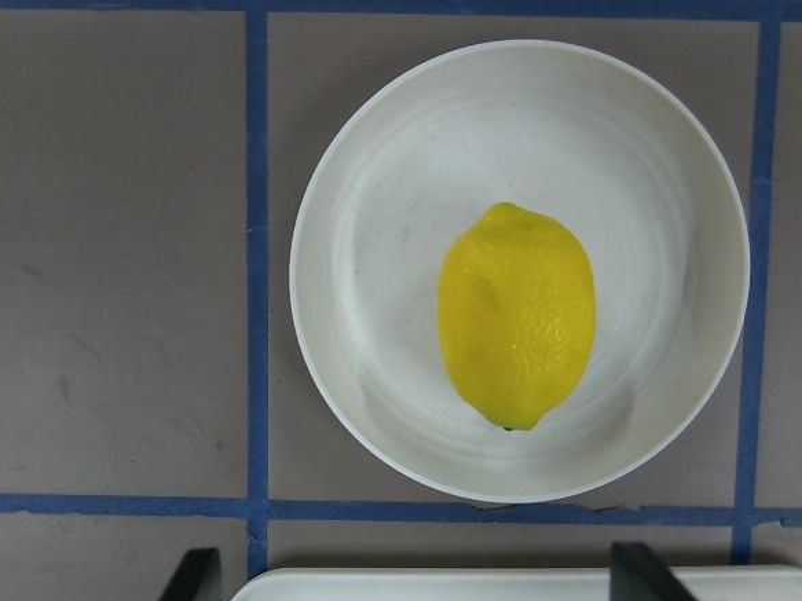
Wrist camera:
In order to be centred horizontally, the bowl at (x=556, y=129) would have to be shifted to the left.
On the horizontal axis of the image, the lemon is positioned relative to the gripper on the right.
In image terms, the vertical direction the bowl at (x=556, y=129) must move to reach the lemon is down.
